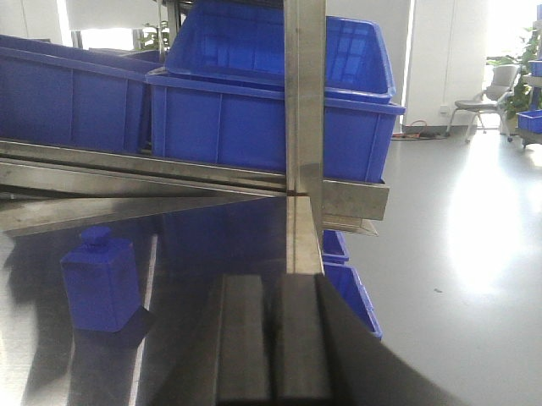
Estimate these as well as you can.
(1) How far off is point (244, 345) from whoever took this picture? Roughly is fine.
Solution: 9 cm.
(2) What's the camera's distance to point (504, 221)? Roughly is fine.
Solution: 223 cm.
(3) how far away is point (124, 300) from the camera in this shot
Roughly is fine.
Solution: 37 cm.
(4) Of point (415, 219) and point (123, 295), which lies nearer to the camera?
Solution: Point (123, 295).
(5) Is it the case that point (59, 212) is closer to the camera than point (66, 306)?
Solution: Nope.
